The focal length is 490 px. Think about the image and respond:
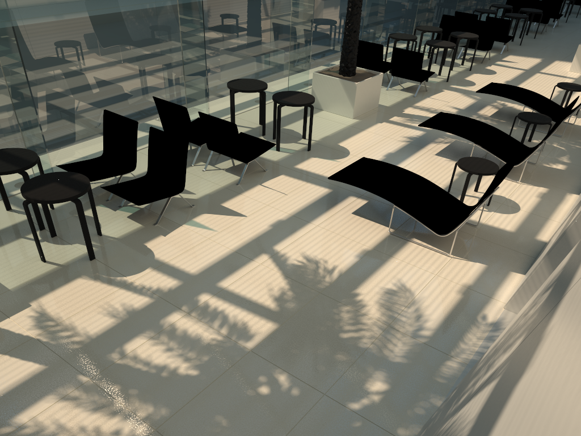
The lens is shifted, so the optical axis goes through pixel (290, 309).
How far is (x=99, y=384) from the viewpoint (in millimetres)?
4160

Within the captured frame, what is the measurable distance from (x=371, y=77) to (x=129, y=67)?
15.0 ft

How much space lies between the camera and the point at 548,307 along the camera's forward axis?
187cm

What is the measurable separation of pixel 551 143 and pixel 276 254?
6.30 meters

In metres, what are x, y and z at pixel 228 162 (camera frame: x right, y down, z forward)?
(-0.96, -2.31, 7.71)

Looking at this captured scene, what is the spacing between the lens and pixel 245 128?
886 cm

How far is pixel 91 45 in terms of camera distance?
258 inches

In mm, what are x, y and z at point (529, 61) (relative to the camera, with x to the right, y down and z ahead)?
(6662, -6919, 13780)

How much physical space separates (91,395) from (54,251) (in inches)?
91.2

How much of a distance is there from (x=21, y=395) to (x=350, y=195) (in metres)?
4.86

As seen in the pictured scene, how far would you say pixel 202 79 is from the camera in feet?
25.6

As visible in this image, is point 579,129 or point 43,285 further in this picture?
point 579,129

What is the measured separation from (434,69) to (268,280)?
33.1 feet

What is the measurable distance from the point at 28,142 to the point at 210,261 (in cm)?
300

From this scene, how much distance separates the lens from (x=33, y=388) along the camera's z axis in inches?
161

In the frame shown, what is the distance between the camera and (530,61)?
45.4 ft

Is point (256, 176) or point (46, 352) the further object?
point (256, 176)

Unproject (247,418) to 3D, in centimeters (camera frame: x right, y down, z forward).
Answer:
(-35, 87, 396)

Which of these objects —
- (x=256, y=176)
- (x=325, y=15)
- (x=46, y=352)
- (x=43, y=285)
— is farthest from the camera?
(x=325, y=15)

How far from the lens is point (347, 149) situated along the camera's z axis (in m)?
8.34

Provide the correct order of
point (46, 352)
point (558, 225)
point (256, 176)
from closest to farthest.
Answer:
point (46, 352) → point (558, 225) → point (256, 176)

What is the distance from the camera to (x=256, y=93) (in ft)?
31.4

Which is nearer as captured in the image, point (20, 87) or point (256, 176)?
point (20, 87)
